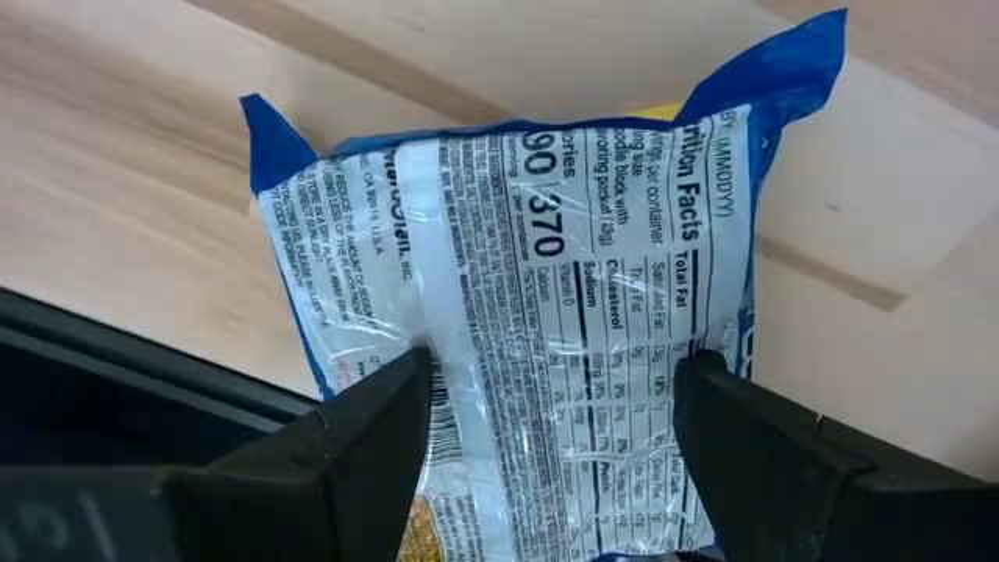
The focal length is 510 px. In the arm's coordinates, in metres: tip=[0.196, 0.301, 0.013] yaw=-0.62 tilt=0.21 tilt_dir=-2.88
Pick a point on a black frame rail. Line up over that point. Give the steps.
Black frame rail: pixel (141, 375)
Going straight down, the gripper lands at: (555, 373)
Offset right in the picture ~ -0.125 m
Offset up in the picture ~ -0.029 m
Picture right, in the arm's axes = (cos(yaw), sin(yaw)) = (cos(-0.62), sin(-0.62)) = (0.814, -0.581)
Picture up, in the arm's axes = (-sin(yaw), cos(yaw)) = (0.581, 0.814)
Move = offset right * picture right + offset up * picture up = -0.125 * (0.814, -0.581) + (-0.029) * (0.581, 0.814) = (-0.119, 0.049) m
New position = tip + move = (0.196, 0.301) + (-0.119, 0.049) = (0.077, 0.350) m
Length of the move = sqrt((-0.119)**2 + 0.049**2) = 0.129 m
Already lined up (within 0.02 m)? 0.129 >= 0.02, so no
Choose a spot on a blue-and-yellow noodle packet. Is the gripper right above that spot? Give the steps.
Blue-and-yellow noodle packet: pixel (545, 234)
Going straight down, the gripper lands at: (555, 373)
Offset right in the picture ~ -0.003 m
Offset up in the picture ~ 0.035 m
Picture right, in the arm's axes = (cos(yaw), sin(yaw)) = (cos(-0.62), sin(-0.62)) = (0.814, -0.581)
Picture up, in the arm's axes = (-sin(yaw), cos(yaw)) = (0.581, 0.814)
Move = offset right * picture right + offset up * picture up = -0.003 * (0.814, -0.581) + 0.035 * (0.581, 0.814) = (0.018, 0.030) m
New position = tip + move = (0.196, 0.301) + (0.018, 0.030) = (0.214, 0.331) m
Length of the move = sqrt(0.018**2 + 0.030**2) = 0.035 m
Lined up (within 0.02 m)? 0.035 >= 0.02, so no
